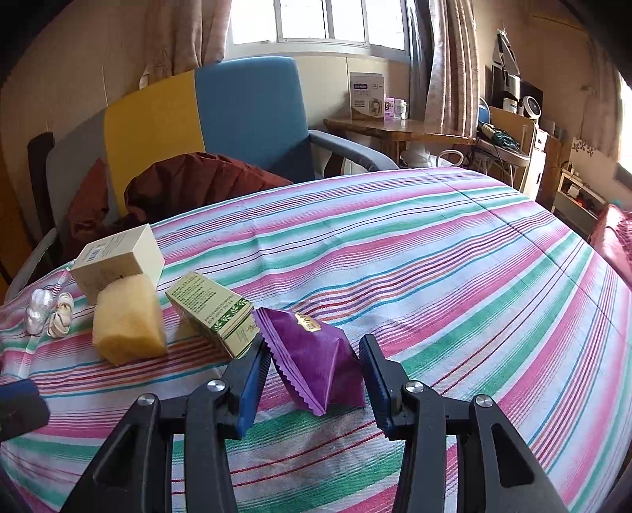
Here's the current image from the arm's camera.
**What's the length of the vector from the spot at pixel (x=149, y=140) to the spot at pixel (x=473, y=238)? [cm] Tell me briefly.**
I'd say 92.7 cm.

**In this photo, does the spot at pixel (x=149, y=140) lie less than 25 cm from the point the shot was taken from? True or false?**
false

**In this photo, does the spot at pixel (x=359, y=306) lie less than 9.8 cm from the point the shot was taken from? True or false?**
false

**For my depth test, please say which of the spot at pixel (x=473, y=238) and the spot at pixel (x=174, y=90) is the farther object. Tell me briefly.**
The spot at pixel (x=174, y=90) is further away.

